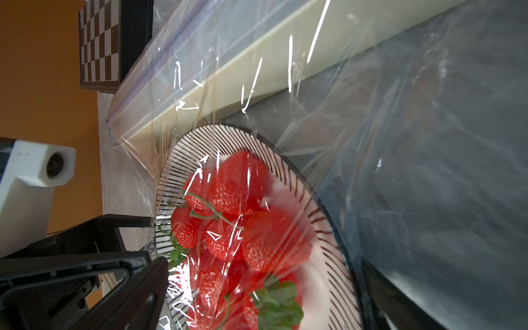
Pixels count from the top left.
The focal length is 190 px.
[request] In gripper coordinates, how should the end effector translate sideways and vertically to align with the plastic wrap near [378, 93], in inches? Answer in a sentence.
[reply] Aligning the claw with the plastic wrap near [378, 93] in the tool frame takes 2.6 inches to the right and 2.9 inches up.
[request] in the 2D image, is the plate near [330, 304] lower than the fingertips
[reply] Yes.
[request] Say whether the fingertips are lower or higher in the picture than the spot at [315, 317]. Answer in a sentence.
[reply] The fingertips are higher in the picture.
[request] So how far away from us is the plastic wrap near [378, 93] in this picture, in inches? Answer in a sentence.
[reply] Measured from the camera, the plastic wrap near [378, 93] is 4.1 inches away.
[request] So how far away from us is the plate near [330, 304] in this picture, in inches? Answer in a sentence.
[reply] Measured from the camera, the plate near [330, 304] is 3.6 inches away.
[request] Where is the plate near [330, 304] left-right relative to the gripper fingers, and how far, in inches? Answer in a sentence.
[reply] With respect to the gripper tips, the lateral displacement of the plate near [330, 304] is 1.4 inches to the right.
